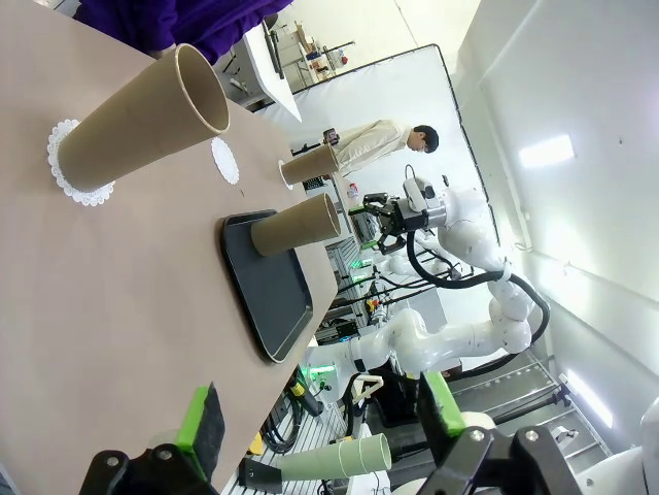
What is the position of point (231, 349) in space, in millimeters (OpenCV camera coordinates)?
(-129, 129, 499)

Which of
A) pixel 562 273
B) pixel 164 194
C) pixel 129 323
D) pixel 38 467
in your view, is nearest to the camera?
pixel 38 467

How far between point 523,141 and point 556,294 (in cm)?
160.1

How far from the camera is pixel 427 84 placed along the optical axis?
407.2cm

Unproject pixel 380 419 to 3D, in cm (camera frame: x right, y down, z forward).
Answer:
(52.7, 150.5, 320.3)

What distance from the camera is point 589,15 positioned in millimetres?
1538

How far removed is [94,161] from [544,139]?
3.499 m

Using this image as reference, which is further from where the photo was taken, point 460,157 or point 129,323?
point 460,157

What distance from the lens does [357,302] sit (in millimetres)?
2488

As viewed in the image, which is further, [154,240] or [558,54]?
[558,54]

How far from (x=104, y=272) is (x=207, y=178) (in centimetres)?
31.4

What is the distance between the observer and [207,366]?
429 mm

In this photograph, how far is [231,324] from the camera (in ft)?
1.719

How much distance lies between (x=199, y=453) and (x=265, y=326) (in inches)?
21.04

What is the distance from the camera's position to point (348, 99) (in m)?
4.231

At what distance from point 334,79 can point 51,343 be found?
4.588 m

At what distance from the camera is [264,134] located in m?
1.016

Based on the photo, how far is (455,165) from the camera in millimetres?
4124

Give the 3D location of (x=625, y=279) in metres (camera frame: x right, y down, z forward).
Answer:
(2.148, 0.170, 2.034)

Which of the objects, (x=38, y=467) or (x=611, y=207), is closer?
(x=38, y=467)

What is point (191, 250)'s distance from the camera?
0.481 metres

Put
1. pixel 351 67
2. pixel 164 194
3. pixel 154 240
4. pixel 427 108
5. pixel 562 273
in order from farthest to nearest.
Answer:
pixel 351 67 > pixel 427 108 > pixel 562 273 > pixel 164 194 > pixel 154 240

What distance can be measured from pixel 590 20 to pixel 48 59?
8.735 feet
